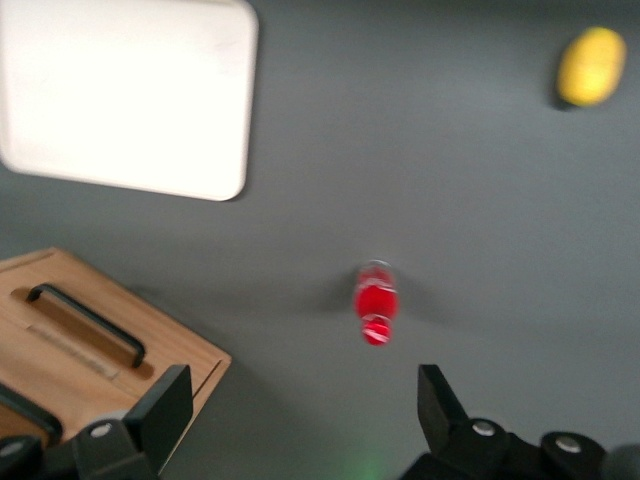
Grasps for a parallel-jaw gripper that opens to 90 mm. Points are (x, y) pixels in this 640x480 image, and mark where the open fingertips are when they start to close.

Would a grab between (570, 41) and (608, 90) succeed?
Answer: Yes

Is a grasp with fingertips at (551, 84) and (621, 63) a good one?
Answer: Yes

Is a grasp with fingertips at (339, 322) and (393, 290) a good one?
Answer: No

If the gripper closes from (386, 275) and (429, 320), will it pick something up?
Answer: No

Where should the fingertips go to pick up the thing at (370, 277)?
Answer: [[346, 332], [400, 301]]

